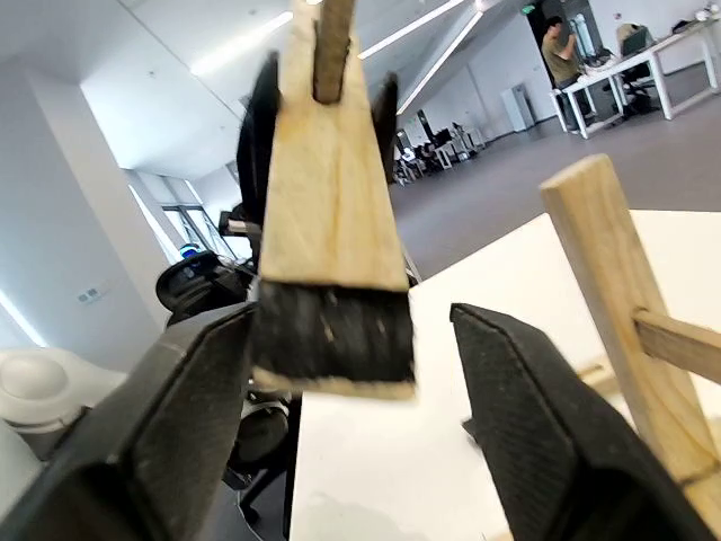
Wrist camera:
Measured from the camera, is the surface at [710, 356] farther than the surface at [322, 335]? Reply YES or NO. YES
Measured from the camera, is the surface at [509, 496] farther than the surface at [661, 437]? Reply YES or NO. NO
how far away is the surface at [661, 437] from the surface at [367, 227] About 8.8 inches apart.
distance from camera to the surface at [358, 182]? That's 4.7 inches.
